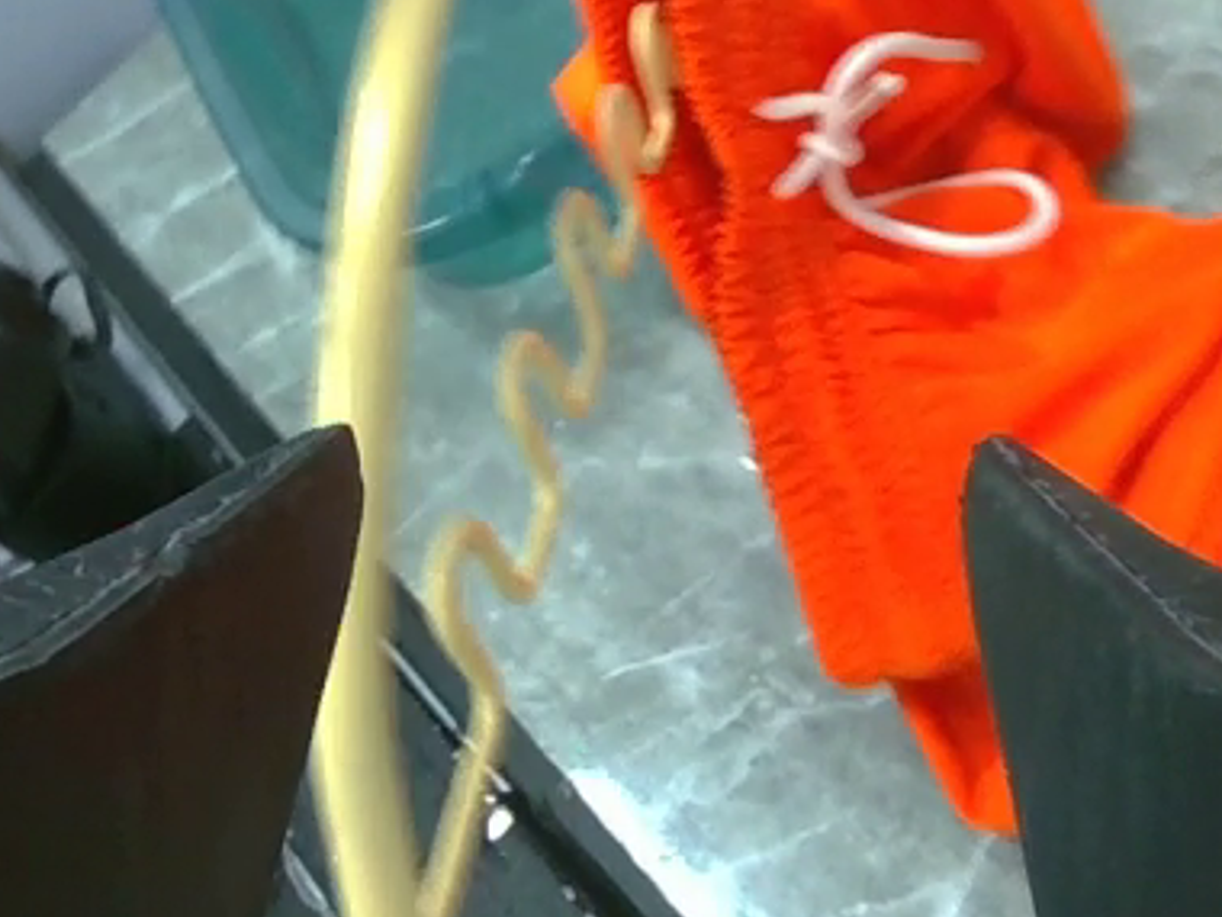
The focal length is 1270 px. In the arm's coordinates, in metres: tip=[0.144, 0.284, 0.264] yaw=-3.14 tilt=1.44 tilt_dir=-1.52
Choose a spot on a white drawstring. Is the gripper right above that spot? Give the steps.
White drawstring: at (860, 88)
Where the gripper would land: (1000, 824)
Error right in the picture ≈ -0.002 m
Error up in the picture ≈ 0.187 m
Picture right, in the arm's axes = (cos(yaw), sin(yaw)) = (cos(-3.14), sin(-3.14)) = (-1.000, -0.002)
Picture up, in the arm's axes = (-sin(yaw), cos(yaw)) = (0.002, -1.000)
Move = error right · picture right + error up · picture up = -0.002 · (-1.000, -0.002) + 0.187 · (0.002, -1.000) = (0.002, -0.187) m
Target = tip + move = (0.144, 0.284) + (0.002, -0.187) = (0.146, 0.097) m
Distance to move = √(0.002² + (-0.187)²) = 0.187 m
Lined up (within 0.02 m)? 0.187 ≥ 0.02, so no
